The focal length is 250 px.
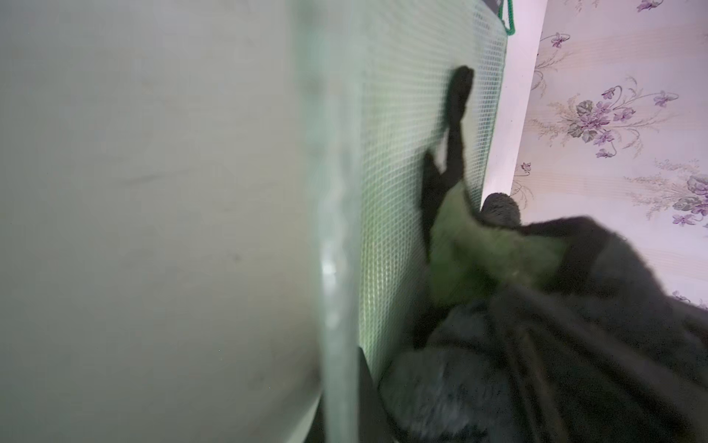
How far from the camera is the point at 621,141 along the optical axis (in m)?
0.452

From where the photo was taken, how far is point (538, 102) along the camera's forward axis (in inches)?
19.67

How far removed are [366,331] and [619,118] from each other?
2.048ft

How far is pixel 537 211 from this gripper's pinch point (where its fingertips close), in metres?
0.630

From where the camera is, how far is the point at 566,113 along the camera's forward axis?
482 millimetres

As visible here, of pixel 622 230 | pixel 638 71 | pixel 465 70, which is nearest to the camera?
pixel 465 70

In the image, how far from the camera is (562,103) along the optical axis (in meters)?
0.481

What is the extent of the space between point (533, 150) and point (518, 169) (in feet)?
0.145

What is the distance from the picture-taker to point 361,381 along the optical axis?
2.92 inches

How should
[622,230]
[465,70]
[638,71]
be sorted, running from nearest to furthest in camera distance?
[465,70] < [638,71] < [622,230]

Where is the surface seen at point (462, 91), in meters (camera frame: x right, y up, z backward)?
(0.054, 0.057, -0.119)

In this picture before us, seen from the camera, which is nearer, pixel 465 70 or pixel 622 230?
pixel 465 70

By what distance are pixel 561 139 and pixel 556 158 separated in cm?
3.7

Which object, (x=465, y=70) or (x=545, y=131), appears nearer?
(x=465, y=70)

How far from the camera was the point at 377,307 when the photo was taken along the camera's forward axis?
0.107m

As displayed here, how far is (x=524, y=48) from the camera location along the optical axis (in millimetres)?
326

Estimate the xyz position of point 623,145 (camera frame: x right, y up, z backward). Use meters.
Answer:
(0.500, 0.125, -0.452)

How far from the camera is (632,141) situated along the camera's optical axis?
1.452 feet

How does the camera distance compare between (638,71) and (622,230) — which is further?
(622,230)

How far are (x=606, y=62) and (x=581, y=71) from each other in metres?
0.032

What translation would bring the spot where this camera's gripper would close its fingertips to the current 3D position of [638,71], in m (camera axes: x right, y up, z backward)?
(0.486, 0.283, -0.321)

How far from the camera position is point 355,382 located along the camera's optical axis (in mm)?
75

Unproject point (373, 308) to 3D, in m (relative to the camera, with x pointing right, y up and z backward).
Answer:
(0.010, -0.036, -0.104)
